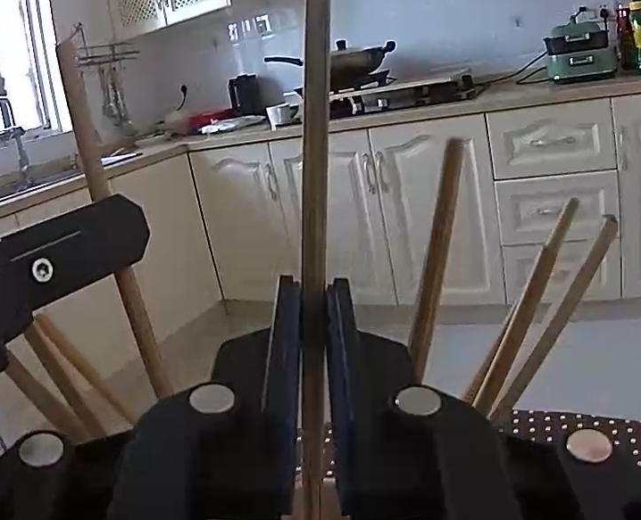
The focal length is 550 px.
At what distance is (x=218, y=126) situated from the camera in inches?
90.83

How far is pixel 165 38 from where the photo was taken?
2616 millimetres

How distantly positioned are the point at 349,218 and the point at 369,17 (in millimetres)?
868

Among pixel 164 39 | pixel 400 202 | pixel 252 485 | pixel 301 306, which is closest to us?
pixel 252 485

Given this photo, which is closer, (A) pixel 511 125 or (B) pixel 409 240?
(A) pixel 511 125

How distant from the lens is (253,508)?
72 millimetres

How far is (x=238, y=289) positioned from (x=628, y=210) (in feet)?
5.085

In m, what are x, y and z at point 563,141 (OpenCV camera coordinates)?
(0.731, -0.331, 1.515)

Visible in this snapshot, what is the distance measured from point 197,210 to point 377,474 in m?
2.219

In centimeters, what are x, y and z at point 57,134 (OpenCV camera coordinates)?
(-116.3, -51.8, 219.9)

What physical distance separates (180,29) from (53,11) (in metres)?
0.664

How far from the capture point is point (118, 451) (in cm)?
7.7

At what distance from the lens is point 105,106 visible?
2422 mm

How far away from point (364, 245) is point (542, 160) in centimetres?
69.8

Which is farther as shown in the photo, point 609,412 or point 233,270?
point 233,270

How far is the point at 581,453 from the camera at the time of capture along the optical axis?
7.2 centimetres

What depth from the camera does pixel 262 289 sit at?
2280mm

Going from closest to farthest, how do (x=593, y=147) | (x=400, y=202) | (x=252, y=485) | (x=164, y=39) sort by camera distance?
(x=252, y=485) → (x=593, y=147) → (x=400, y=202) → (x=164, y=39)

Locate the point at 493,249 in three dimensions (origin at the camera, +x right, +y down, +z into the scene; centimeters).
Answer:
(56.6, -2.3, 176.2)

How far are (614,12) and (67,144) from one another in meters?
2.333

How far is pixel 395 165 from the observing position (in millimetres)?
1794

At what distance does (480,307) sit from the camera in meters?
1.868

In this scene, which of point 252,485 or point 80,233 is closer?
point 252,485
